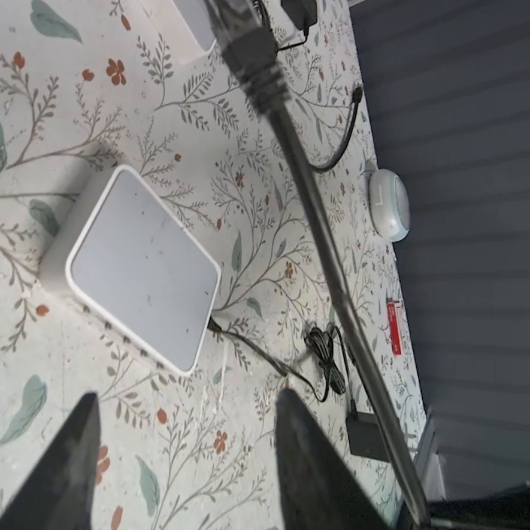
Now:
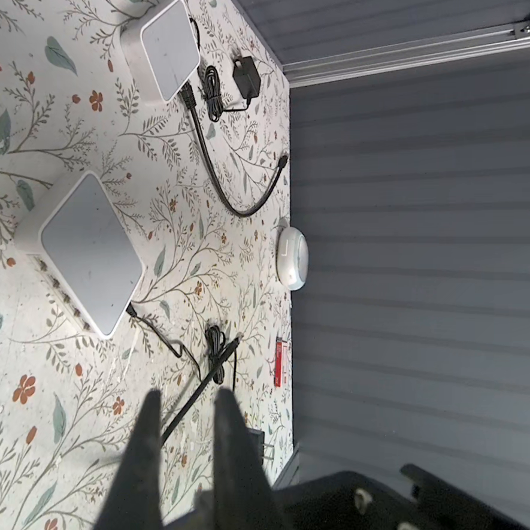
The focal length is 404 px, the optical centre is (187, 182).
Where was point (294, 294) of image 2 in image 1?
[397, 245]
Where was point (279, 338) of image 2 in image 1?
[390, 298]
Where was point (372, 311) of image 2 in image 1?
[500, 247]
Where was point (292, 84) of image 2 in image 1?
[351, 1]
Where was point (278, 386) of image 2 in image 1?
[398, 354]
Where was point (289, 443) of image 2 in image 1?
[420, 411]
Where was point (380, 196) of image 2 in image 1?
[489, 108]
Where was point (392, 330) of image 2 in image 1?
out of view
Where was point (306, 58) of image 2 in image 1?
out of view
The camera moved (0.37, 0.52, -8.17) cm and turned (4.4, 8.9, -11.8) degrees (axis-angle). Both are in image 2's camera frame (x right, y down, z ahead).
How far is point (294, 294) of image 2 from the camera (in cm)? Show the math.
Same point in image 1: (397, 245)
Lens distortion: small, but non-square pixels can throw off triangulation
Depth ≈ 85.2 cm
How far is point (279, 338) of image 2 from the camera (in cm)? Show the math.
Same point in image 1: (390, 298)
Lens distortion: small, but non-square pixels can throw off triangulation
Depth ≈ 73.3 cm
